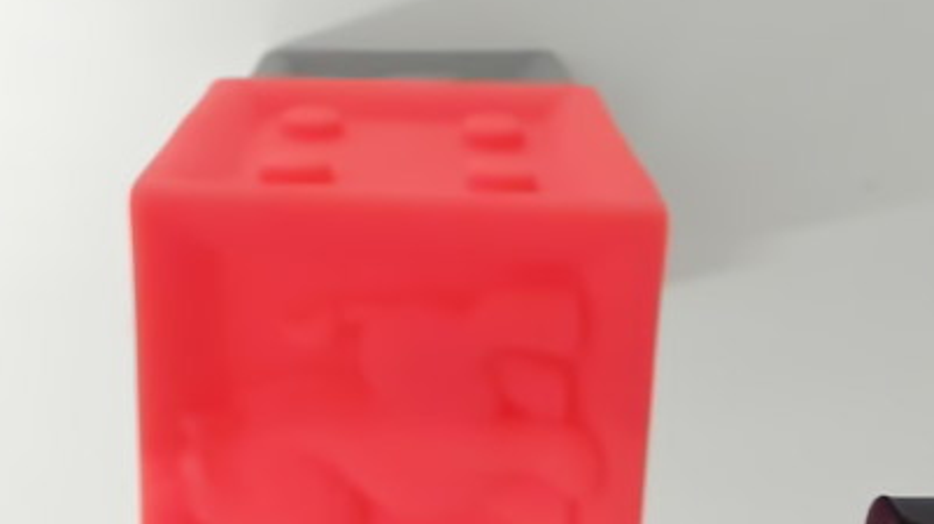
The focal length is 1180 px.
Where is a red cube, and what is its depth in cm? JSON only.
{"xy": [397, 275], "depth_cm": 12.1}
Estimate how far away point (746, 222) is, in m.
0.231
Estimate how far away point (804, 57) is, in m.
0.221
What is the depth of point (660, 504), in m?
0.249
